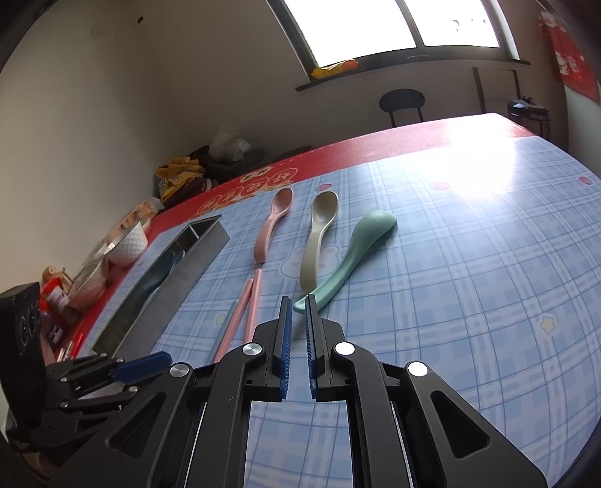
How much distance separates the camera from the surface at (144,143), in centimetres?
About 97.0 cm.
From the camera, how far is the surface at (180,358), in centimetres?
About 19.8 cm.
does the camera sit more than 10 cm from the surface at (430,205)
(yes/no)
Yes.
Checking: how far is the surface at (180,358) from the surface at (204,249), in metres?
About 0.158 m.
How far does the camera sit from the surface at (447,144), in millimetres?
About 319 mm.
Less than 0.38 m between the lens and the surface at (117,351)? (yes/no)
Yes.
